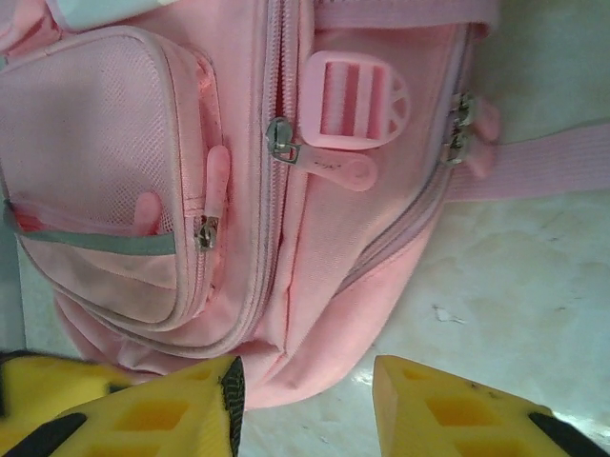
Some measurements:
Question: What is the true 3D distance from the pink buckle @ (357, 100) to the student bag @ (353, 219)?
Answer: about 1.8 in

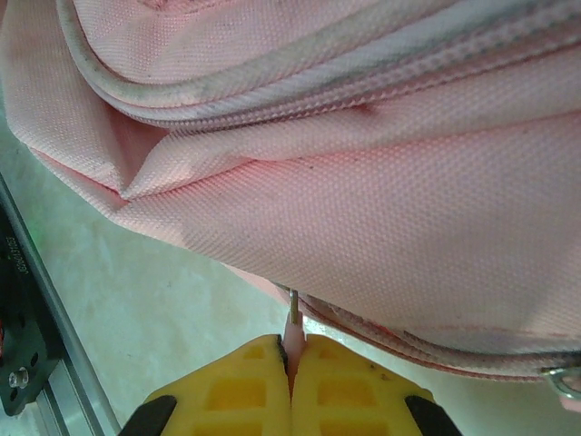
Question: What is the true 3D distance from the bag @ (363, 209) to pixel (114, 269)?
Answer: about 7.9 in

